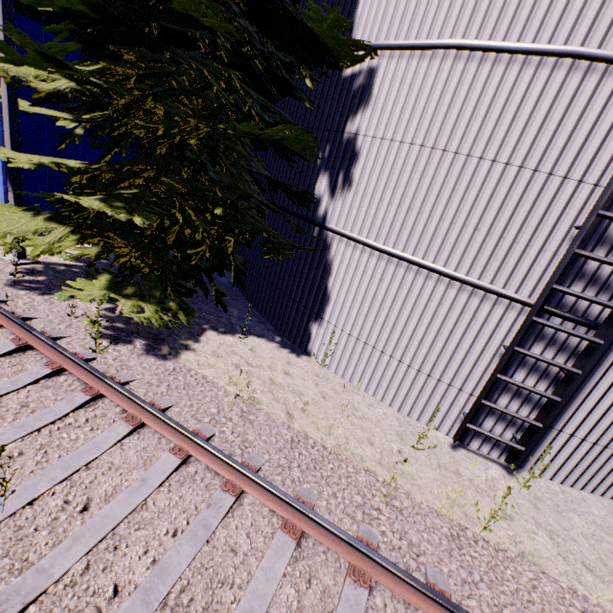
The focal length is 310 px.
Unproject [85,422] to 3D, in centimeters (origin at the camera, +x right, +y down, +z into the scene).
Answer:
(-269, 142, 373)

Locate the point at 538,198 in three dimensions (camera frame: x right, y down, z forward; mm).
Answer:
(3312, -1537, 4371)

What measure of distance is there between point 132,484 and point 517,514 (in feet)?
17.2

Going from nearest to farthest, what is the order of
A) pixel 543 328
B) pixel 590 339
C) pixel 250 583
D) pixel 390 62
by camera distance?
1. pixel 250 583
2. pixel 590 339
3. pixel 543 328
4. pixel 390 62

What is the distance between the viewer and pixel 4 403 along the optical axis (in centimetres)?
366

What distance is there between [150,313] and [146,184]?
115 inches

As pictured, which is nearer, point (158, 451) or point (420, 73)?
point (158, 451)

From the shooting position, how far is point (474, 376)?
5.29 metres

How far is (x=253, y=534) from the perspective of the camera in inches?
123

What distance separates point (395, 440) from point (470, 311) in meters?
2.51

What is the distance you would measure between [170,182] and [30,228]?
9.11 ft

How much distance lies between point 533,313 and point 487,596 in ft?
11.2

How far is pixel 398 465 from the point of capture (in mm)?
4719

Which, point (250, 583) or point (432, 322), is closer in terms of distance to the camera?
point (250, 583)

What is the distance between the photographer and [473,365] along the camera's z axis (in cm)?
525

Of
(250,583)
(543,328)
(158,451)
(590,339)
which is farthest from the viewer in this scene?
(543,328)

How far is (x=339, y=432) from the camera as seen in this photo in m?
5.02

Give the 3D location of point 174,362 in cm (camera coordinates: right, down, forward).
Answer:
(-231, 98, 538)

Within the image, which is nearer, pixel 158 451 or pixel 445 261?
pixel 158 451

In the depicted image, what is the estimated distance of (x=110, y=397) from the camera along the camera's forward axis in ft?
13.3

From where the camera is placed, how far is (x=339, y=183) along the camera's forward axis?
5988mm

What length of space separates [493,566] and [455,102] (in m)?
6.21

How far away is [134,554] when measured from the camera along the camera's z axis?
2.71m
